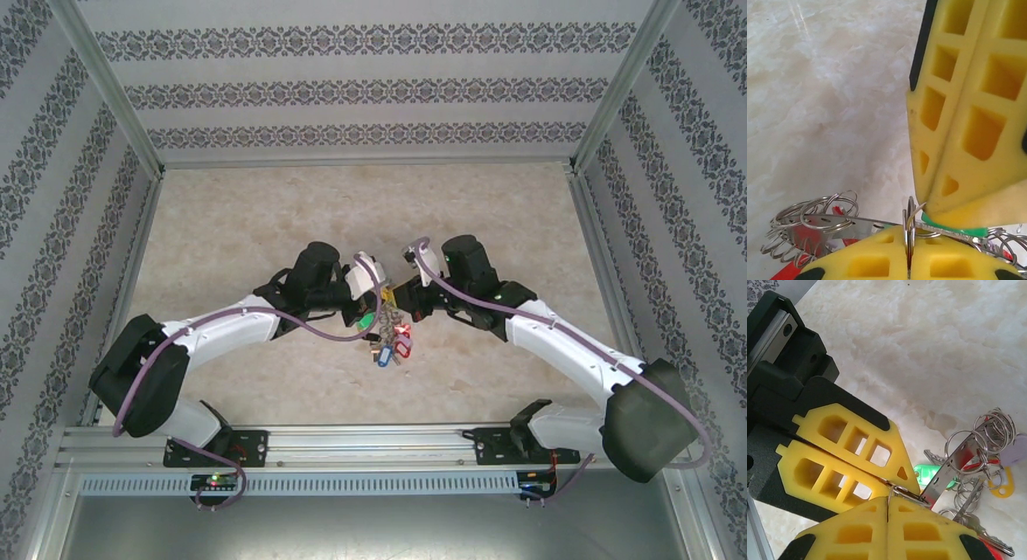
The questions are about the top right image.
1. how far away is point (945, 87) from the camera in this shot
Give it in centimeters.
about 6.4 centimeters
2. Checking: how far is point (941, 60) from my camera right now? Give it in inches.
about 2.7 inches
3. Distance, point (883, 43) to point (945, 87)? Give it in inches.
about 13.8 inches
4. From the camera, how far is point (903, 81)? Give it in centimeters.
about 34.0 centimeters
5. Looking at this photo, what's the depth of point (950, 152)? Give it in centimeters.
about 6.1 centimeters
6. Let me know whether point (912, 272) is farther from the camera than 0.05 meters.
yes
